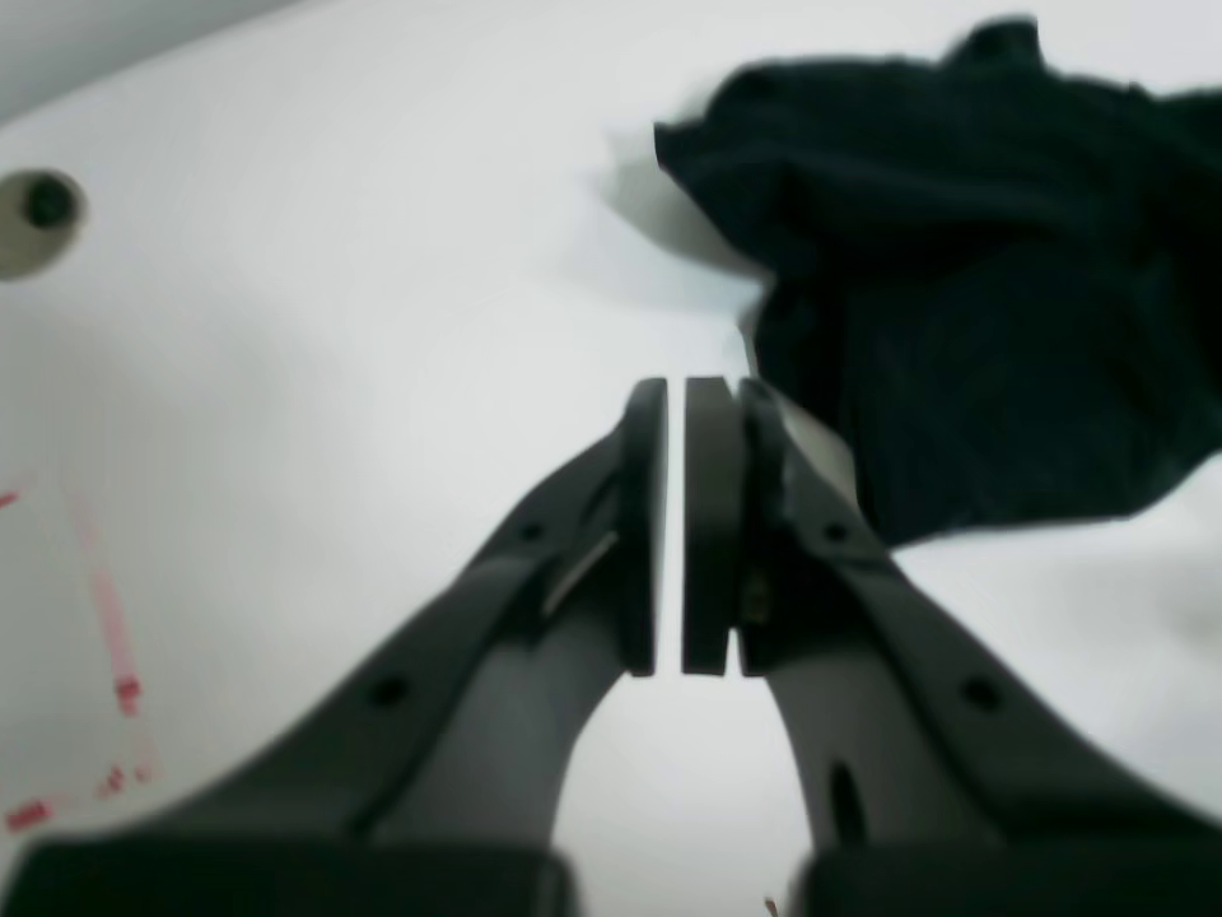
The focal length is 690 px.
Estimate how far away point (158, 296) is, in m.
0.354
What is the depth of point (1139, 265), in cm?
32.2
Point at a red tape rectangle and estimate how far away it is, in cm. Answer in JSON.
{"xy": [32, 662], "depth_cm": 31.0}
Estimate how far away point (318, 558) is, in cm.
31.8
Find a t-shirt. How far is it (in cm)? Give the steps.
Position in the image: (1012, 280)
Endpoints: (1057, 73), (1137, 510)
Size in pixels = √((1137 − 1057)² + (510 − 73)²) = 444 px
Real size ≈ 21.6 cm
Distance = focal length × real size ÷ size in pixels = 690 × 21.6 ÷ 444 = 33.6 cm
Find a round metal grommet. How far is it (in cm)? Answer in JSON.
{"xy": [24, 223], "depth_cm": 36.6}
